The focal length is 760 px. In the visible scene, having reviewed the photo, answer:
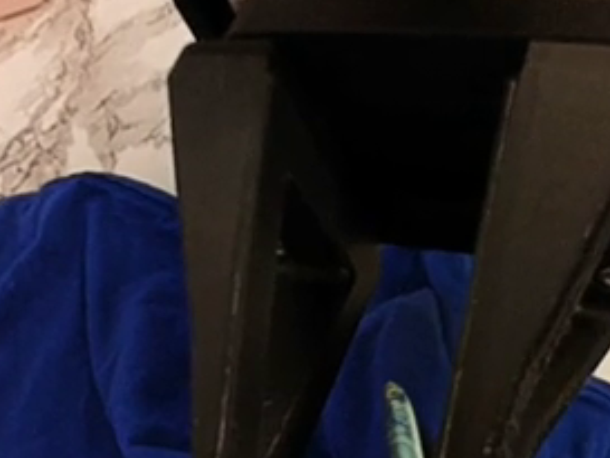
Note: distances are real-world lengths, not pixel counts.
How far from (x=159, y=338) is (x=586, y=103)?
215 millimetres

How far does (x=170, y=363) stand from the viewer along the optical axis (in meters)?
0.274

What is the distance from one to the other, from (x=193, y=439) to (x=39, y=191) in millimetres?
243

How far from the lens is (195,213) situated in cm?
11.5

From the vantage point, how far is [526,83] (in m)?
0.097

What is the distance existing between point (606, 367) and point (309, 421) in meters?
0.167

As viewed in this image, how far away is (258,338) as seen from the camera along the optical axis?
0.113 meters

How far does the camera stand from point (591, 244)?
91mm

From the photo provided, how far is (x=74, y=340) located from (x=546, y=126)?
0.233 m

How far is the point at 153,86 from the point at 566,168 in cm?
31.8

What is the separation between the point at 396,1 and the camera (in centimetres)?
11.1

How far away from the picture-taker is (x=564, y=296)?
92mm

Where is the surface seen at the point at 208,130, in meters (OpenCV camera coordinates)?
(-0.015, -0.015, 0.117)

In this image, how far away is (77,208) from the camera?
320 mm

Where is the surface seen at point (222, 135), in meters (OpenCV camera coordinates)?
(-0.013, -0.014, 0.116)

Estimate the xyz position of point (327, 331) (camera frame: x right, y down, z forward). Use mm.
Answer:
(4, 19, 142)

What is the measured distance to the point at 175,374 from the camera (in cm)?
27.1
